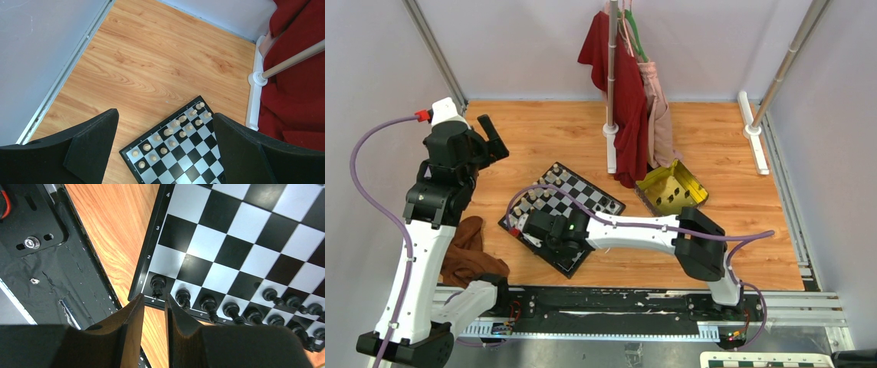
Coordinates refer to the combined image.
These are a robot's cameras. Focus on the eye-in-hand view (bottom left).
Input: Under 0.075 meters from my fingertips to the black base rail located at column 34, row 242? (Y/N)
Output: N
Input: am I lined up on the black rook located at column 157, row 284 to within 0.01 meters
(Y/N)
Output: N
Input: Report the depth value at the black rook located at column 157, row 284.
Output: approx. 0.187 meters
